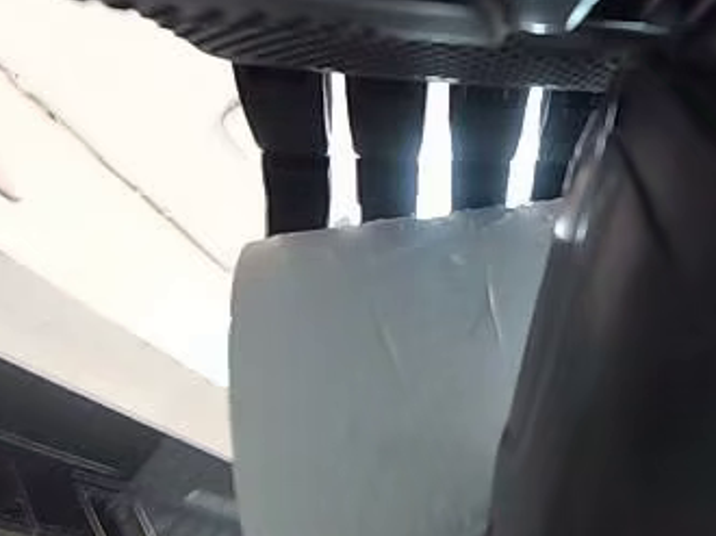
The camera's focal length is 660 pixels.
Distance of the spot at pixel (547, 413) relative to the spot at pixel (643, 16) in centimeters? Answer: 4.0 centimetres.
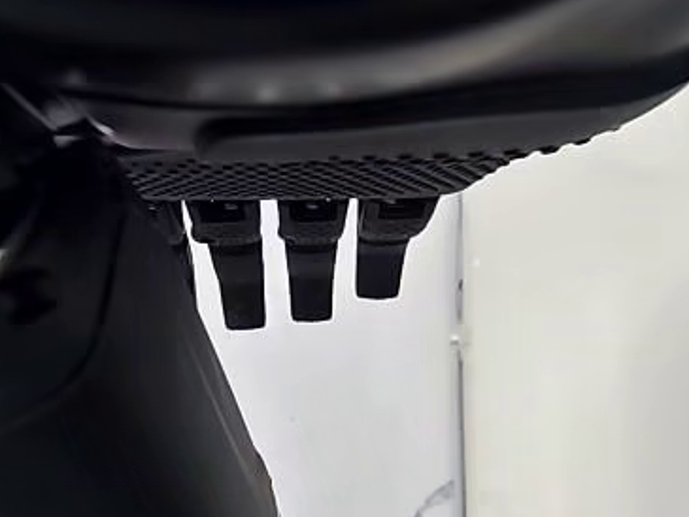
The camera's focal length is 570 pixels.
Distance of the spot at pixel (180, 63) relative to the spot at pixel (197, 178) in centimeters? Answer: 2.7 centimetres.
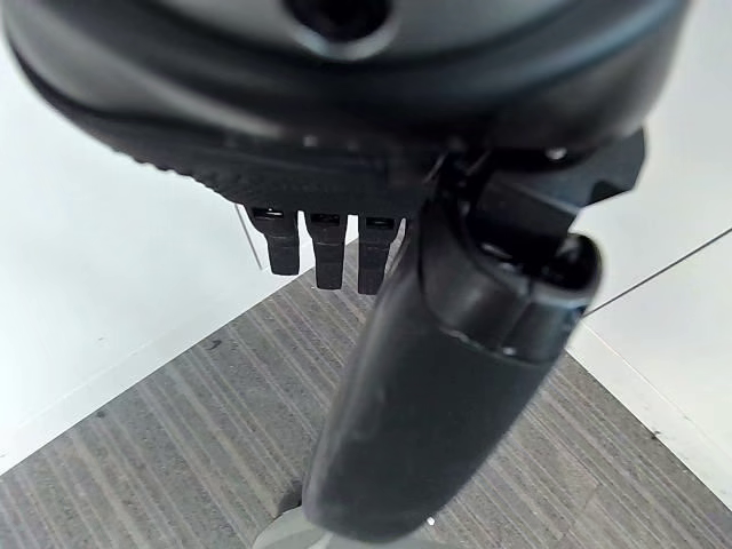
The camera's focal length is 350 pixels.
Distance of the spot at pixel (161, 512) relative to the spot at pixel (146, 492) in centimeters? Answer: 4.0 centimetres.
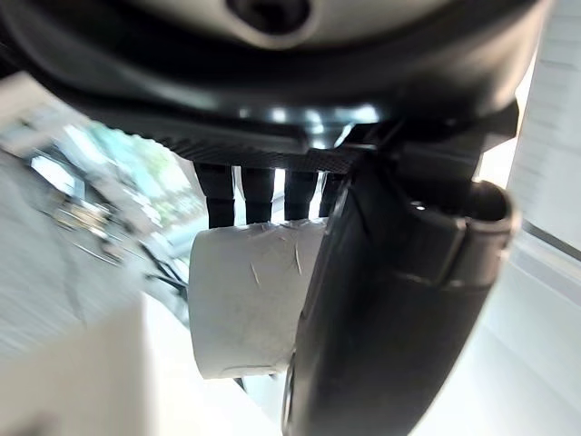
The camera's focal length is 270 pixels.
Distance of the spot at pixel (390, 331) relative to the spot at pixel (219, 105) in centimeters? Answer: 5.5 centimetres.
